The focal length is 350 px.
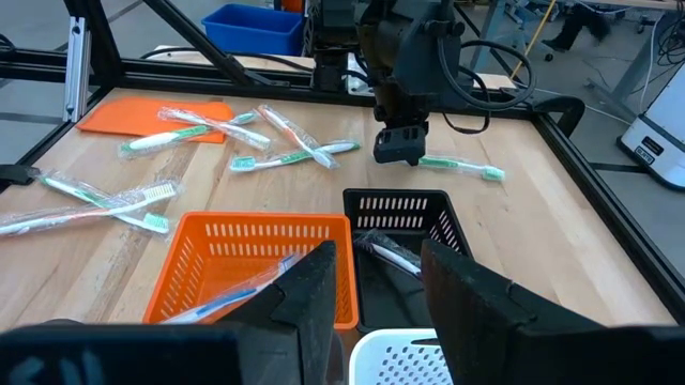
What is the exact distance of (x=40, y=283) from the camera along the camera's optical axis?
1.017ft

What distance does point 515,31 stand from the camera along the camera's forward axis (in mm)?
3307

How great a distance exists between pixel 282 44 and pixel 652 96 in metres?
2.411

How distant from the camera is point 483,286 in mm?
73

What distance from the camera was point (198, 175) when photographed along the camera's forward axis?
0.434 metres

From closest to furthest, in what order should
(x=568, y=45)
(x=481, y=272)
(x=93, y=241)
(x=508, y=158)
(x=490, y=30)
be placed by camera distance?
(x=481, y=272) < (x=93, y=241) < (x=508, y=158) < (x=490, y=30) < (x=568, y=45)

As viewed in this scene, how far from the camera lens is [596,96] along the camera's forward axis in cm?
268.8

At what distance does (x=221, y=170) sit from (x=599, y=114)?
2.928 metres

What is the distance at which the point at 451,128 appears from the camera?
56.7cm

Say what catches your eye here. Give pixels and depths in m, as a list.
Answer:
- black basket (401,209): 0.375 m

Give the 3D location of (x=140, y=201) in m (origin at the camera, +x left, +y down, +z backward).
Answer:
(0.221, 0.008, -0.374)

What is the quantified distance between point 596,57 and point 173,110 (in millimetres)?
4132

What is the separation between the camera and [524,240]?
399 millimetres

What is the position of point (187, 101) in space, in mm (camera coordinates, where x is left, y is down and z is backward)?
(253, -151, -557)

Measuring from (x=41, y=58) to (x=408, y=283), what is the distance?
0.707 meters

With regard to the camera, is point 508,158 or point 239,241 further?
point 508,158

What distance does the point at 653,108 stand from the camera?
2009 mm

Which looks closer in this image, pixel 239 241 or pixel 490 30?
pixel 239 241
